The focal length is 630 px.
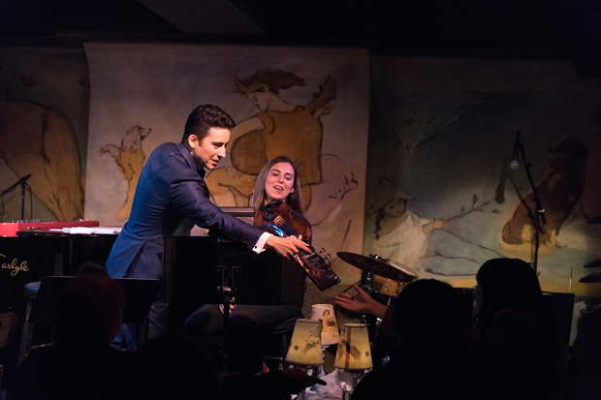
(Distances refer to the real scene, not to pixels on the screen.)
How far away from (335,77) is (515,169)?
1.91 meters

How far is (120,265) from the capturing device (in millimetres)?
3422

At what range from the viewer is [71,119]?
20.6 ft

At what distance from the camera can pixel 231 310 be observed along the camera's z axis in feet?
12.5

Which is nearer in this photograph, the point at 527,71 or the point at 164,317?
the point at 164,317

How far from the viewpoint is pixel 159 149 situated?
3.46 m

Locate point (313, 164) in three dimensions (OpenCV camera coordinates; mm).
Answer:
(123, -337, 5941)

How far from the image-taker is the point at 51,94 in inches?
247

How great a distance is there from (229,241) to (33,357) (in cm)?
143

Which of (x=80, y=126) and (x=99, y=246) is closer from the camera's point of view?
(x=99, y=246)

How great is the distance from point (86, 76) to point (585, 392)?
5.42 meters

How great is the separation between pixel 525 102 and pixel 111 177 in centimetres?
402

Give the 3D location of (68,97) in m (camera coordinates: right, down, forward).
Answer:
(-2.30, -1.02, 6.27)

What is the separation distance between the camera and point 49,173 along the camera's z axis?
6262 mm

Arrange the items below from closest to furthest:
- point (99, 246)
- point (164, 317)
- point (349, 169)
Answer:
point (164, 317) < point (99, 246) < point (349, 169)

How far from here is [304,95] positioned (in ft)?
19.5

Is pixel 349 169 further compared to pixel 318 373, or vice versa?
pixel 349 169

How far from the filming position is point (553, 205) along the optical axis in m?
5.94

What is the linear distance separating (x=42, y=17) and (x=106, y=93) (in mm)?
991

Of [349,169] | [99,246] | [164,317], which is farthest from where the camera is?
[349,169]

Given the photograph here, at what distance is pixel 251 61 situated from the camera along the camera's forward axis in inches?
235

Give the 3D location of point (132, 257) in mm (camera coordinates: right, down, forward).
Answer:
(-904, 307, 3393)

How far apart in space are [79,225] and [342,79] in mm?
2698
